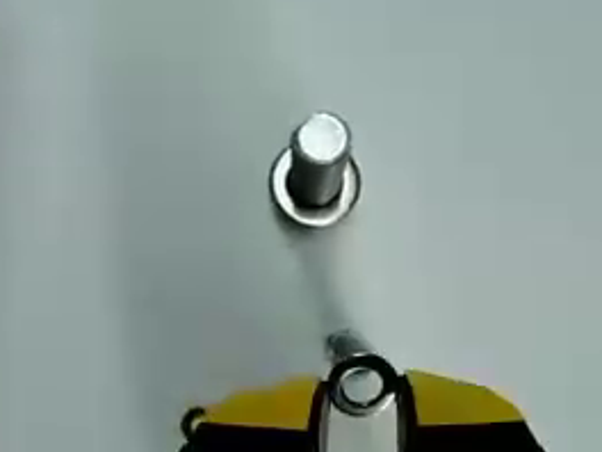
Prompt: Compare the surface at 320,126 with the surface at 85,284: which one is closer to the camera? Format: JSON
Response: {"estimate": "surface at 320,126"}

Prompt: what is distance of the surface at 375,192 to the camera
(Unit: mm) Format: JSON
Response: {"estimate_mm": 210}

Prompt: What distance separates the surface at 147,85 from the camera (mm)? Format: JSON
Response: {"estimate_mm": 220}

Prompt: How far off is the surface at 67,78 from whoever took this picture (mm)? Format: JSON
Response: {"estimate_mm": 221}

